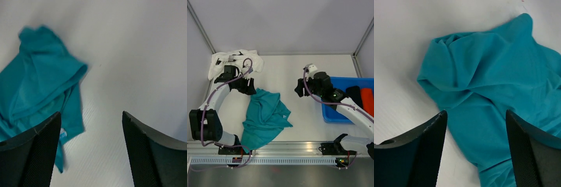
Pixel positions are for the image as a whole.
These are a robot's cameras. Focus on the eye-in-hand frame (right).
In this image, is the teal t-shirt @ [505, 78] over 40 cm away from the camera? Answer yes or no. no
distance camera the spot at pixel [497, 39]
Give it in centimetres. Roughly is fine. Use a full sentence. Relative to the camera, the spot at pixel [497, 39] sits at a depth of 23 cm.
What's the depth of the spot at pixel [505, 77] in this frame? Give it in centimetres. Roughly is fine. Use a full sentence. The spot at pixel [505, 77] has a depth from the camera of 24 cm.
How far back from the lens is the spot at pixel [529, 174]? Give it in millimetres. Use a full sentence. The spot at pixel [529, 174] has a depth from the camera of 79 mm.
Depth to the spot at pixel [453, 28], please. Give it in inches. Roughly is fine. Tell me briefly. The spot at pixel [453, 28] sits 10 in from the camera.
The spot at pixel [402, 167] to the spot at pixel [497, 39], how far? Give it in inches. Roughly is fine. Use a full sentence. The straight-line distance between the spot at pixel [402, 167] and the spot at pixel [497, 39] is 8 in.
